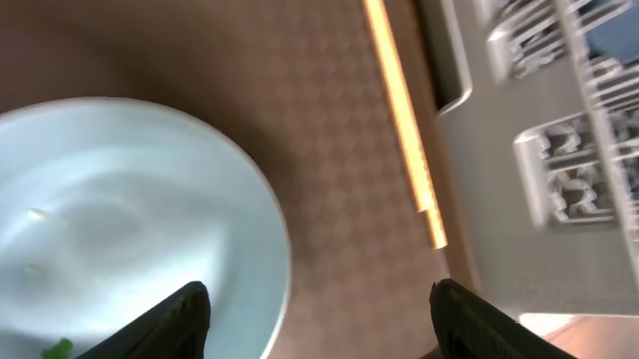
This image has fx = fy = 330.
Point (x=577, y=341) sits 11.5 inches from the camera.
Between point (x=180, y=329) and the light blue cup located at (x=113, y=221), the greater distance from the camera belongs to the light blue cup located at (x=113, y=221).
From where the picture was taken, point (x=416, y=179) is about 9.3 inches away.
